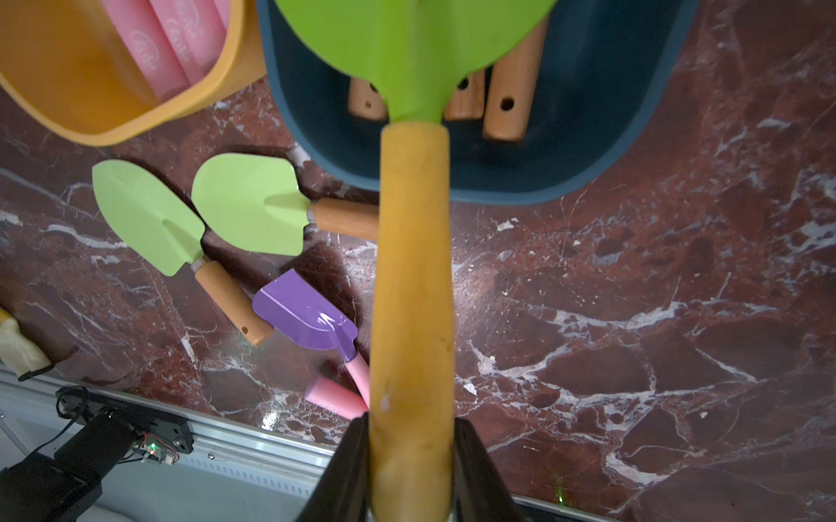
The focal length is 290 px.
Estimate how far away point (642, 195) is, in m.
0.190
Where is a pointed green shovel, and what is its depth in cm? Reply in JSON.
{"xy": [146, 214], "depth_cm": 26.0}
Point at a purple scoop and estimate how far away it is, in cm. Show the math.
Position in the image: (288, 303)
Opposite edges: (266, 284), (352, 360)
Size in pixels = √((352 − 266)² + (360 − 284)²) = 115 px
True size ≈ 10.1 cm
Distance = focal length × true size ÷ size in pixels = 290 × 10.1 ÷ 115 = 25.5 cm
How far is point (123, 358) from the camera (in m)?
0.371
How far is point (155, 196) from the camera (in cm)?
25.1
